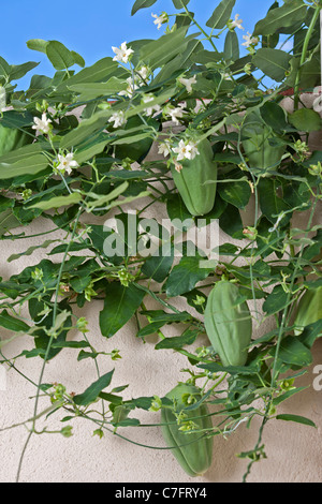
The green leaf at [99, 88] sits 0.98 m from the camera.
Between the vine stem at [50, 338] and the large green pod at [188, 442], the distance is 0.23 m.
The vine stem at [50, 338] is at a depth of 0.93 m.
